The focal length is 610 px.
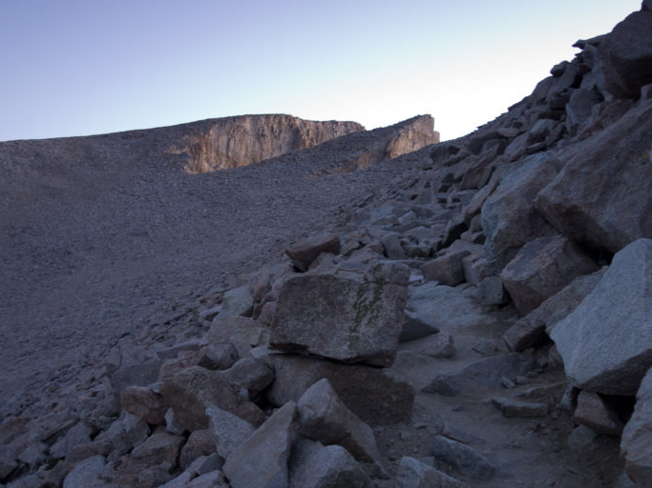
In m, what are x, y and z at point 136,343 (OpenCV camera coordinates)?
(-2.48, 1.31, 8.00)

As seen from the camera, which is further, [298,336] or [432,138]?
[432,138]

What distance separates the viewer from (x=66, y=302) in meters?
12.7

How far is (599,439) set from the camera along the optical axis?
287cm

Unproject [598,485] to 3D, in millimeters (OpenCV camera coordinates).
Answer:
(1174, 1044, 2630)

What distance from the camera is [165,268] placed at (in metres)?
13.9

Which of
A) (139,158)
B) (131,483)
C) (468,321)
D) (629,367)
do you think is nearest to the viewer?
(629,367)

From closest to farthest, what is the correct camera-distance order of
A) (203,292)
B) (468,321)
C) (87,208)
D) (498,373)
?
(498,373), (468,321), (203,292), (87,208)

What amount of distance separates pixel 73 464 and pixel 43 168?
22004 millimetres

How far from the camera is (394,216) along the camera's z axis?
930 cm

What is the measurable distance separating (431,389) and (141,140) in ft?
84.0

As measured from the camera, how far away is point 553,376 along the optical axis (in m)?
3.71

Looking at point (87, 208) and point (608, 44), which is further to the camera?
point (87, 208)

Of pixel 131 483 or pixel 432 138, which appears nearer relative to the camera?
pixel 131 483

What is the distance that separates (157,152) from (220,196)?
22.9ft

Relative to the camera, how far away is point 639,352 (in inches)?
104

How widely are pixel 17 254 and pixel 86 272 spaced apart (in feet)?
10.7

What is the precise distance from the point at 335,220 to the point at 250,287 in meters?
5.26

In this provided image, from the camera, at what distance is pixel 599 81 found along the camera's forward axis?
26.2 ft

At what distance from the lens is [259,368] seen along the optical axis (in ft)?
11.8

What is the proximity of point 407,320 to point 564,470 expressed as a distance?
6.51 ft

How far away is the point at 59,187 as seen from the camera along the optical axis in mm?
22242

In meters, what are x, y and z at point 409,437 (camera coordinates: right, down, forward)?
(0.45, 1.05, 3.30)
